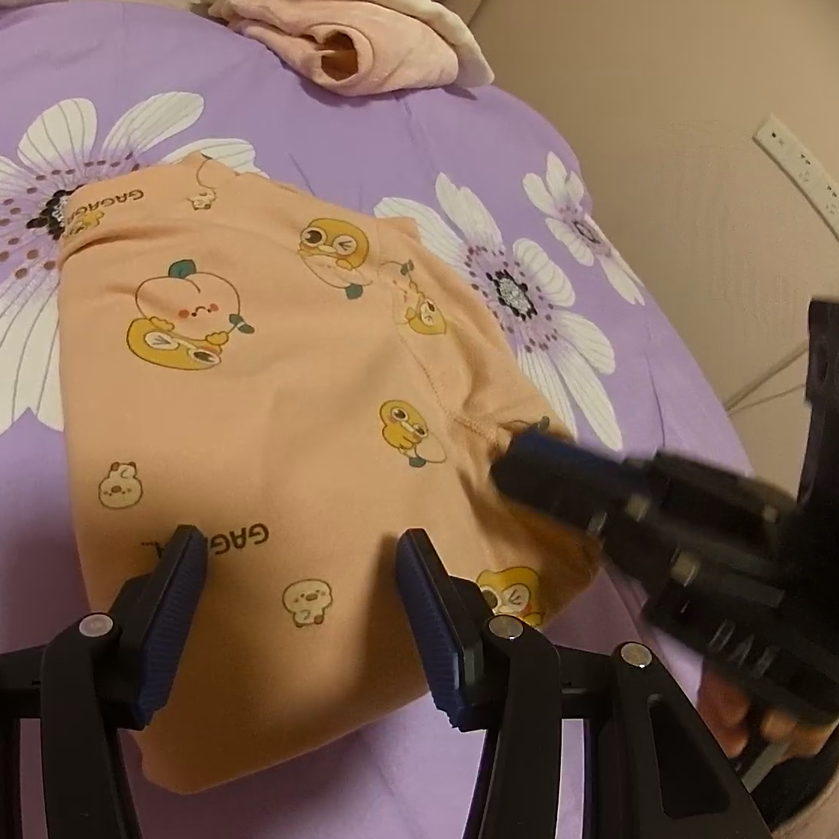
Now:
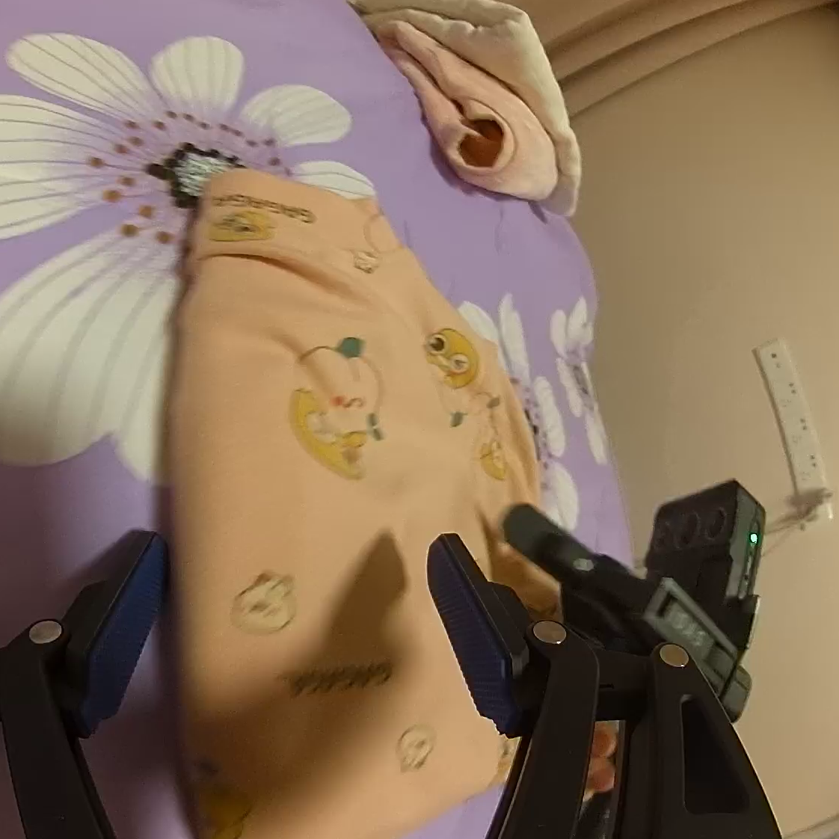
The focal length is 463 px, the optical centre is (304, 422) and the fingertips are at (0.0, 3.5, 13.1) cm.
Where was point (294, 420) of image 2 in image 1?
[132, 342]
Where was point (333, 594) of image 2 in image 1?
[189, 464]
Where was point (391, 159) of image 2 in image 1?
[256, 112]
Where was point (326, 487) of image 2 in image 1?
[170, 382]
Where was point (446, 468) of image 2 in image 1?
[355, 338]
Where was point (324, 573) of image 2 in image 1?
[174, 451]
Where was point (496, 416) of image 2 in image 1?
[416, 280]
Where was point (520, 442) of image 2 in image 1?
[458, 296]
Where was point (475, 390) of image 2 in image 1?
[378, 263]
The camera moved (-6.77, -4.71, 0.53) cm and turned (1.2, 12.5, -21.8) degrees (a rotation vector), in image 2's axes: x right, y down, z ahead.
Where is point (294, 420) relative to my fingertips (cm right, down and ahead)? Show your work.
Same point in image 1: (132, 342)
Lens distortion: small
With the camera's turn undone = (132, 342) rotated by (-1.2, -12.5, 21.8) degrees = (56, 260)
Disparity in x = 56 − 294 = -238 px
Pixels from centre = 56 − 304 = -248 px
Depth = (focal length × move right − pixels from centre × move ahead) ÷ disparity = (463 × (-6.77) − (-248) × 0.53) ÷ (-238) = (-3134.51 − (-131.44)) ÷ (-238) = -3003.07 ÷ (-238) = 12.6 cm
Right of the camera = (x − centre x) × depth ÷ focal length = (294 − 304) × 12.6 ÷ 463 = -0.3 cm
Down from the camera = (y − centre y) × depth ÷ focal length = (420 − 422) × 12.6 ÷ 463 = -0.1 cm
Offset = (right, down, depth) − fingertips = (-0.3, -0.1, 12.6) − (0.0, 3.5, 13.1) = (-0.3, -3.6, -0.5) cm
If I closed now, would that point be between the fingertips? no
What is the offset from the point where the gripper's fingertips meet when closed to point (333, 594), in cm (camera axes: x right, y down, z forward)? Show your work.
Same point in image 1: (189, 464)
Lens distortion: small
With the camera's turn undone = (189, 464) rotated by (-1.2, -12.5, 21.8) degrees = (66, 408)
Disparity in x = 66 − 333 = -267 px
Pixels from centre = 66 − 304 = -238 px
Depth = (focal length × move right − pixels from centre × move ahead) ÷ disparity = (463 × (-6.77) − (-238) × 0.53) ÷ (-267) = (-3134.51 − (-126.14)) ÷ (-267) = -3008.37 ÷ (-267) = 11.3 cm
Right of the camera ≈ 0.7 cm
Down from the camera ≈ 4.4 cm
Offset = (right, down, depth) − fingertips = (0.7, 4.4, 11.3) − (0.0, 3.5, 13.1) = (0.7, 0.9, -1.8) cm
If I closed now, would that point be between the fingertips? yes
